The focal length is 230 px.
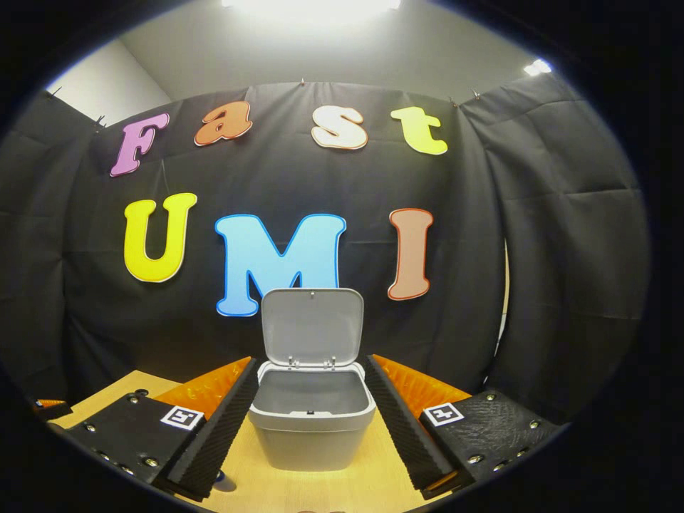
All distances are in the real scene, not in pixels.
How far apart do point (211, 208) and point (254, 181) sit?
5.72 inches

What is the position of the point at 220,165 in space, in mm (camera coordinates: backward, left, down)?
(-554, 348, -313)

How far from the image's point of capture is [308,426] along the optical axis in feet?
0.779

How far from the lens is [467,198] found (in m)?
0.650

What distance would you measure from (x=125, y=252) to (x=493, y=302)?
3.970 feet

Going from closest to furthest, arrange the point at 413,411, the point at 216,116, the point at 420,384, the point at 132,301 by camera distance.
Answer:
1. the point at 413,411
2. the point at 420,384
3. the point at 132,301
4. the point at 216,116

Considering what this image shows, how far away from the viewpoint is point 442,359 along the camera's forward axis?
2.135ft

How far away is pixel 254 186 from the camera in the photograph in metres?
0.563

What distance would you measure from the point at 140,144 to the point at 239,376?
99.0cm

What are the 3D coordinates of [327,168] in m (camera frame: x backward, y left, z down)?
(-0.607, 0.035, -0.286)

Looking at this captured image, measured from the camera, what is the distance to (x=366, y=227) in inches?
23.96

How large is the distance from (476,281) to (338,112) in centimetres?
78.0

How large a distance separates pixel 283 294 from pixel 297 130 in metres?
0.578

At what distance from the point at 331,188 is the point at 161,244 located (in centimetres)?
53.0

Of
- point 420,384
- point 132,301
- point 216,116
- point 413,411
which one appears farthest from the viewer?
point 216,116

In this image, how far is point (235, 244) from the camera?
523mm

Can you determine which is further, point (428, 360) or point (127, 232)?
point (428, 360)

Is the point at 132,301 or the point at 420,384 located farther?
the point at 132,301

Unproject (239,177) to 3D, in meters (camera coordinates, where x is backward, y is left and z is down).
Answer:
(-0.559, 0.281, -0.260)

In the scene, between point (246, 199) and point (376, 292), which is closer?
point (246, 199)

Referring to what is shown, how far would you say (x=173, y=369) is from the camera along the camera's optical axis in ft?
1.690

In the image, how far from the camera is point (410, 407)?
0.260ft

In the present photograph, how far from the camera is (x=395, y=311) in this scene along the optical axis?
2.090 feet
